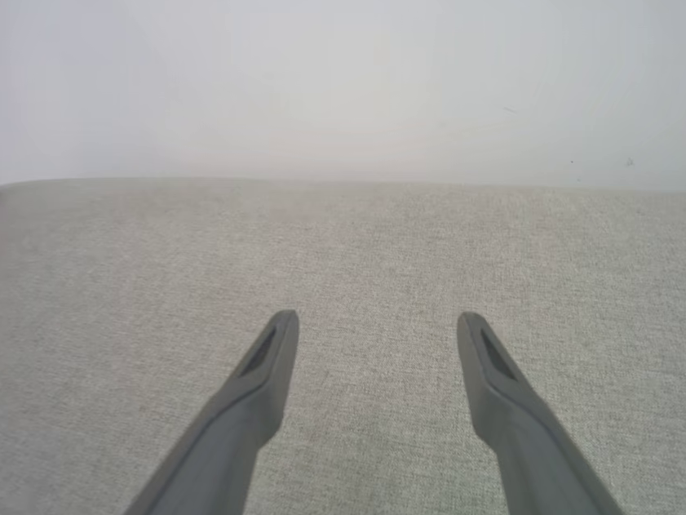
I'd like the distance from the camera to the surface at <626, 416>. Report lengths in meters. Roughly is fine. Digits only.
0.17

closest to cam between the surface at <343, 471> and the surface at <664, 323>?
surface at <343, 471>

Which one is closer up, the surface at <140, 202> or the surface at <325, 444>?
surface at <325, 444>

Let me know the depth of the surface at <641, 384>. Report lengths in meters. Roughly is fine. Digits only.
0.18

I want to know how far the surface at <179, 55> is from the camera. Report lengths in meters. Roughly is fine. Digits only.
0.52

